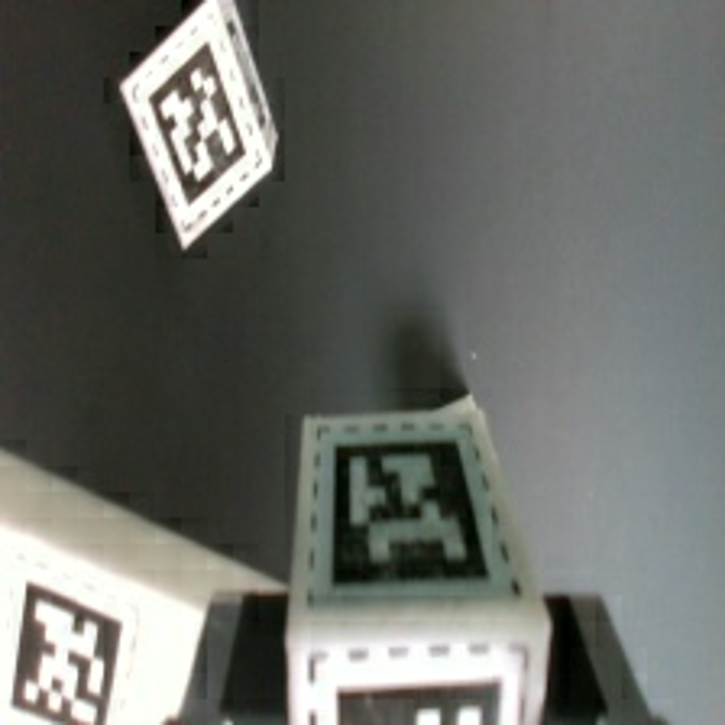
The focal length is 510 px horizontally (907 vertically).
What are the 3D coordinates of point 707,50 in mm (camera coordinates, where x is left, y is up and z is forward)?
(-126, 64, 190)

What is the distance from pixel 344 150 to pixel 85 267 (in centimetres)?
9.5

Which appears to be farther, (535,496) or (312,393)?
(535,496)

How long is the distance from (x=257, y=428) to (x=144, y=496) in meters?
0.05

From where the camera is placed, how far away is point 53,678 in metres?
0.12

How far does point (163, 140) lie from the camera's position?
0.15 metres

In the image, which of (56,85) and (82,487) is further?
(82,487)

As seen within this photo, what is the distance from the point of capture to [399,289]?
19.7 cm

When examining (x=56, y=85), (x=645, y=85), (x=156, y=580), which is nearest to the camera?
(x=156, y=580)

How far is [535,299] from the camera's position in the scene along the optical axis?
0.668 feet

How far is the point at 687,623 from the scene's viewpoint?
0.25 meters

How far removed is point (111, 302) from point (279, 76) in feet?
0.25

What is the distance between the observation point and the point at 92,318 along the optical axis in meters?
0.19

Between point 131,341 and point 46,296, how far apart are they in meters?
0.03

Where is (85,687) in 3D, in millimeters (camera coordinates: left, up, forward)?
(64, -42, 117)

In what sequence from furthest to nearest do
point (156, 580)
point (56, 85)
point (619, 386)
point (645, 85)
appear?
point (619, 386) > point (645, 85) > point (56, 85) > point (156, 580)

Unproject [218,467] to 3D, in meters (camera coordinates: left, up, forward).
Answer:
(0.059, -0.025, 0.204)

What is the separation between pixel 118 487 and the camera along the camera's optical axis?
20.1cm

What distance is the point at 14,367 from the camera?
0.611ft

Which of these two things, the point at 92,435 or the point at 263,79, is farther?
the point at 92,435

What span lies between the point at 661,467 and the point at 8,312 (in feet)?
0.87

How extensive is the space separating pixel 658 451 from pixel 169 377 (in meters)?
0.21

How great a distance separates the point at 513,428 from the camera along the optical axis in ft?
0.71
